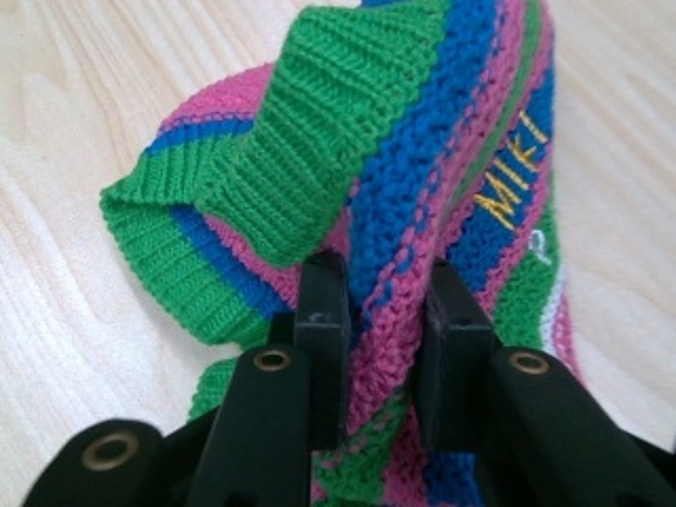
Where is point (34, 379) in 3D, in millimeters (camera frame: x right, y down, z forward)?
(-88, 37, 130)

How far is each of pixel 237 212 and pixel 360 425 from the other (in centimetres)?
4.9

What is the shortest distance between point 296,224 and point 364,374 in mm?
32

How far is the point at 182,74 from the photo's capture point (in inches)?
6.29

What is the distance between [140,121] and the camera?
0.154m

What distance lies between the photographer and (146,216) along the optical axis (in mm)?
111

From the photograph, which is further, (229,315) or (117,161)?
(117,161)

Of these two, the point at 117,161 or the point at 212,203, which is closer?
the point at 212,203

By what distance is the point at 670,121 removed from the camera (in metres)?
0.156

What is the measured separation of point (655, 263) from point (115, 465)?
15.4 cm

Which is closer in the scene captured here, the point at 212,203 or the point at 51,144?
the point at 212,203

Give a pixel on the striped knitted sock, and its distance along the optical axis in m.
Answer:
(429, 138), 0.078 m

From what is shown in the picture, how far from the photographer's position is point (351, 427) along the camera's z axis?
82mm

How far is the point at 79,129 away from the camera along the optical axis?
0.153 metres

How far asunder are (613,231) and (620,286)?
0.058 feet

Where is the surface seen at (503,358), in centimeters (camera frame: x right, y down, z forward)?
(2.4, 1.5, 6.8)

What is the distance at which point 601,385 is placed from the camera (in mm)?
132

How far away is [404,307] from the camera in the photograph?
0.258 ft
